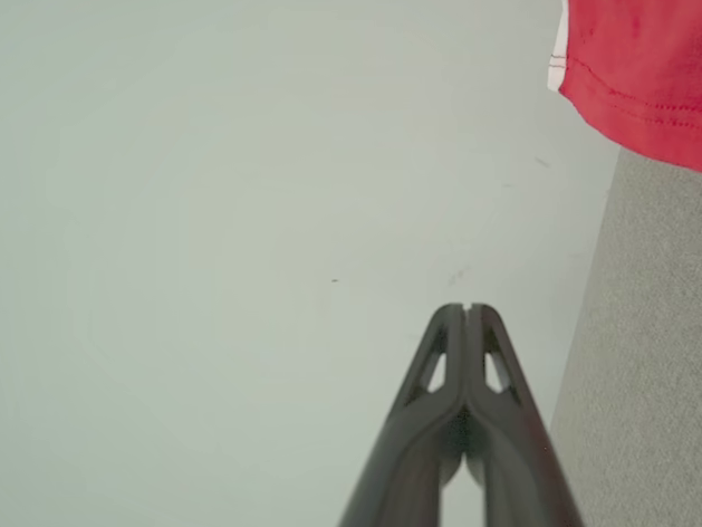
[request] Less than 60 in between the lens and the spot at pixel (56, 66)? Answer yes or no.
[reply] Yes.
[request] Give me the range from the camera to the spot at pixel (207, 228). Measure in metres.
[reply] 0.741 m.
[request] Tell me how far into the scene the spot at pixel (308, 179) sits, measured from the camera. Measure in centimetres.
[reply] 69.4 cm.
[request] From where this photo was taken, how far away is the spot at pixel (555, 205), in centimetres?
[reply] 63.5 cm.
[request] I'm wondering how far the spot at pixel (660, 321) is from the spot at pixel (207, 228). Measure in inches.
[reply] 22.9 in.
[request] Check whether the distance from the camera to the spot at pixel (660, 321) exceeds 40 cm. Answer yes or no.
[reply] No.
